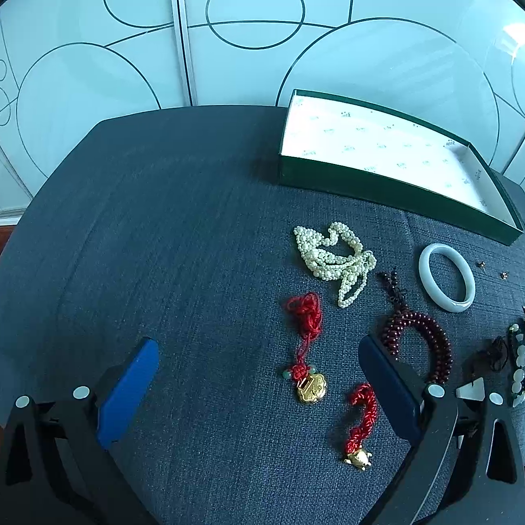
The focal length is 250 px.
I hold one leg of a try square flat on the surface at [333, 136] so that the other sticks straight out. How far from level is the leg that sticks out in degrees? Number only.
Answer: 89
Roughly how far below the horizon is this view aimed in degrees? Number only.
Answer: 58
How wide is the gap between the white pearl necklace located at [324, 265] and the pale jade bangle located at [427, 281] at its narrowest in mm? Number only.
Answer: 42
